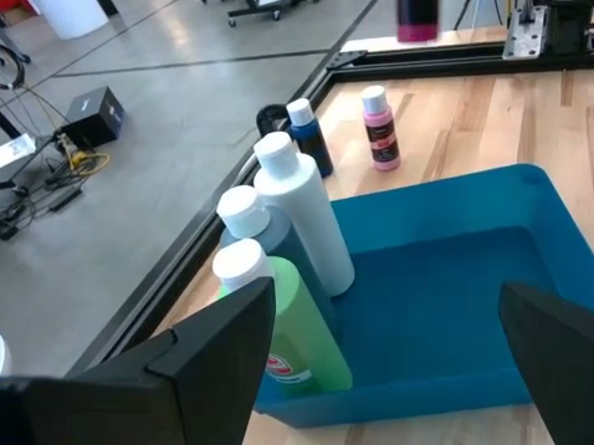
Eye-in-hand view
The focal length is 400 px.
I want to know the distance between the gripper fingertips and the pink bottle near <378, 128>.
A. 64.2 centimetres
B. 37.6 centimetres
B

